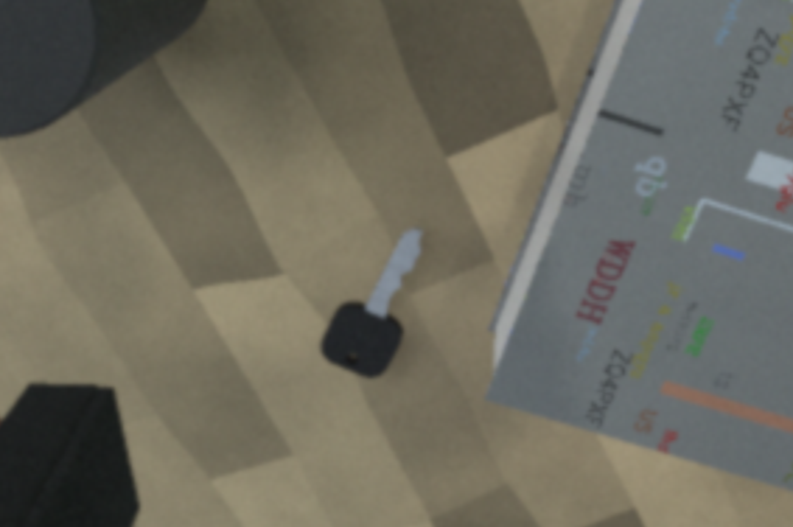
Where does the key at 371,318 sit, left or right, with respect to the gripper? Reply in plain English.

To bring the tool in line with the key at 371,318, nudge it left.

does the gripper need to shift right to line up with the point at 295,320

no

